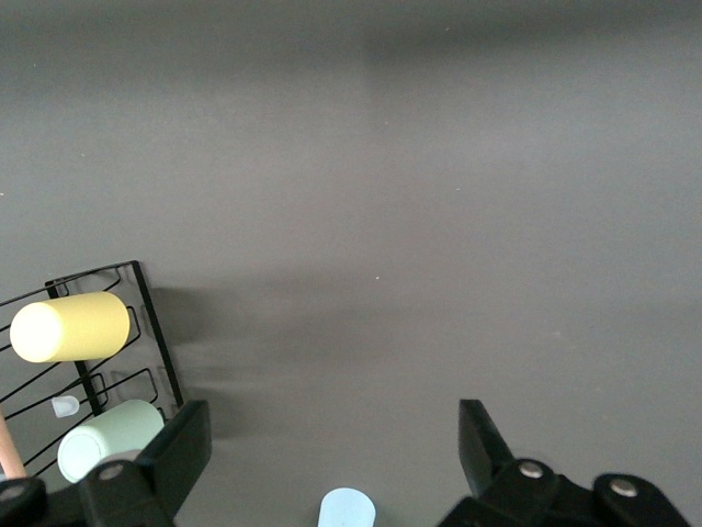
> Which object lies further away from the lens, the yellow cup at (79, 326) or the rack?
The rack
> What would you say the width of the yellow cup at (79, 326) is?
About 2.5 inches
